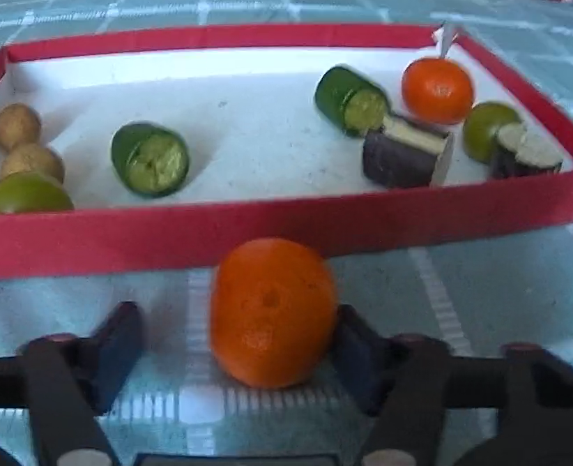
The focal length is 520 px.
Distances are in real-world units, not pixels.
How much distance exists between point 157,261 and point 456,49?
0.895 ft

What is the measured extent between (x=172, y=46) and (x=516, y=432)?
0.996ft

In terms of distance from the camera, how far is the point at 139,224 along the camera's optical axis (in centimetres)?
16.7

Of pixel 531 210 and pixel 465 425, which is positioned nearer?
pixel 465 425

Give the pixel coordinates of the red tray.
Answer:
(249, 230)

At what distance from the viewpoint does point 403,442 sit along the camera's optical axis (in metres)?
0.070

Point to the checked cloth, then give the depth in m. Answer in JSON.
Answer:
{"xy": [461, 305], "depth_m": 0.186}

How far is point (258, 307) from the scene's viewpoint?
0.134m

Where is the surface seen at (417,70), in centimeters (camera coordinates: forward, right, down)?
(28.3, 7.7, -9.2)

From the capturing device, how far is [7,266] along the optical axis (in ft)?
0.562

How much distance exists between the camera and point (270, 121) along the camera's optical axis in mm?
281

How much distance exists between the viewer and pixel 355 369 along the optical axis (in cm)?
11.9

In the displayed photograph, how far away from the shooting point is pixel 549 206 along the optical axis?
21.1 cm

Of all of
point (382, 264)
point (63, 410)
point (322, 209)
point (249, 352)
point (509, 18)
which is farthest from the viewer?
point (509, 18)

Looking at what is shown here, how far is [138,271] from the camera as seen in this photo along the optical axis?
0.184 metres

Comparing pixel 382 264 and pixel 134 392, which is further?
pixel 382 264

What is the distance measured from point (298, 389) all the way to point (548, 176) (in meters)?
0.135

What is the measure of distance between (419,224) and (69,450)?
159 millimetres

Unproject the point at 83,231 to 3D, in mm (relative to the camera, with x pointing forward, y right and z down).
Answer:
(165, -68, 0)
